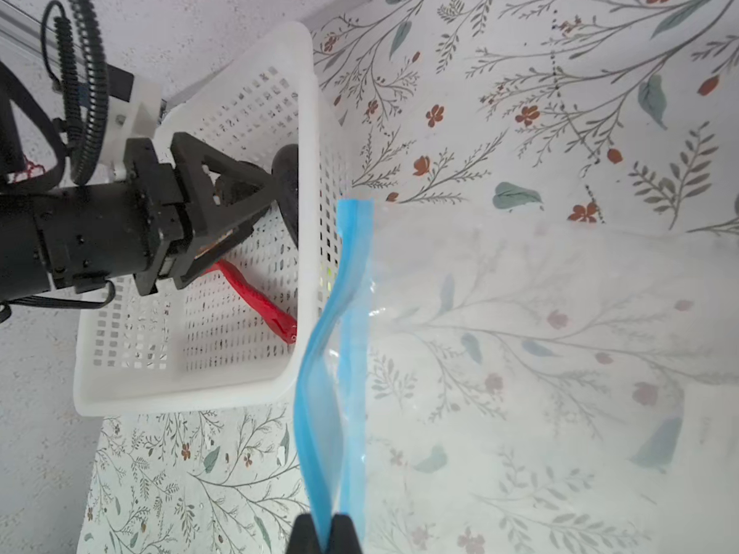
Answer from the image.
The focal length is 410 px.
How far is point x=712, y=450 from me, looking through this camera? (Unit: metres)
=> approximately 0.212 metres
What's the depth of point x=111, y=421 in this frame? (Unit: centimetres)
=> approximately 55.0 centimetres
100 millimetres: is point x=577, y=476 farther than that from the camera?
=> yes
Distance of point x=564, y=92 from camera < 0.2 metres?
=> no
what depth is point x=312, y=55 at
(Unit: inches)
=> approximately 11.6 inches
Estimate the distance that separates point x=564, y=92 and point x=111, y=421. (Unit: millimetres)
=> approximately 643 millimetres
